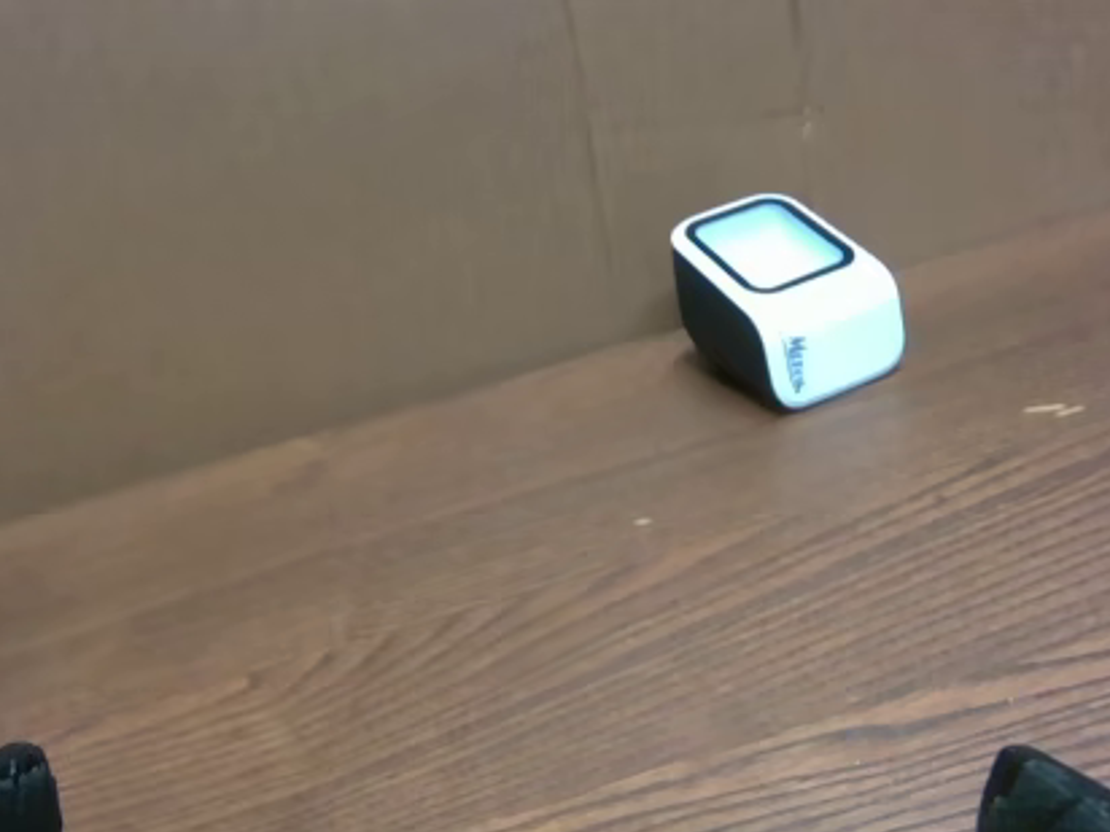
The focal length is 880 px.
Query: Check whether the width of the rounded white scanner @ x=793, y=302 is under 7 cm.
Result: No.
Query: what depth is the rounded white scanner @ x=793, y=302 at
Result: 474 mm.
